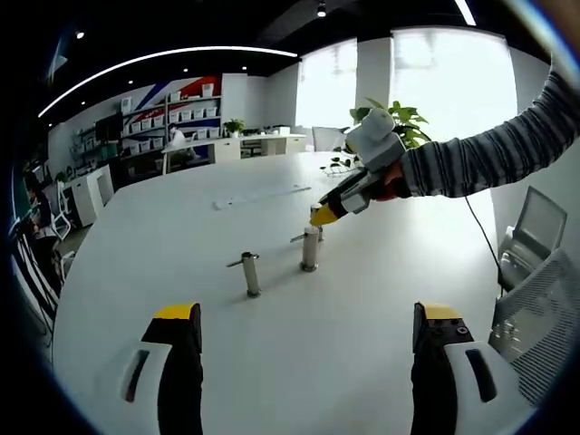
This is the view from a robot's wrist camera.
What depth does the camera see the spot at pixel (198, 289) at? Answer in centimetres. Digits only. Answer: 22
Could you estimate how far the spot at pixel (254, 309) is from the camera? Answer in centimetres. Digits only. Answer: 21
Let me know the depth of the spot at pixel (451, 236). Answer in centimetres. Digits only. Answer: 37
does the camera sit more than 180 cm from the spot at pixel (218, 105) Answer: Yes
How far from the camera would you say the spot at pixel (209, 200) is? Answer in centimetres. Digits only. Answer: 49
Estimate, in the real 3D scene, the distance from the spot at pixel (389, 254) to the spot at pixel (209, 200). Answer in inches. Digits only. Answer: 18
